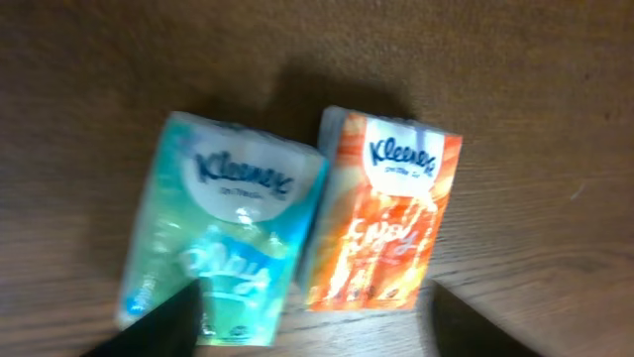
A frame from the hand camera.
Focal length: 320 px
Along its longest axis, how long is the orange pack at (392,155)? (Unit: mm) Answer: 70 millimeters.
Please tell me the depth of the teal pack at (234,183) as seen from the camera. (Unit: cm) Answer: 9.1 centimeters.
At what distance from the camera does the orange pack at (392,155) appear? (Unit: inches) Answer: 4.2 inches.
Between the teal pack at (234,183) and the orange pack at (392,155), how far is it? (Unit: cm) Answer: 5.3 centimeters.
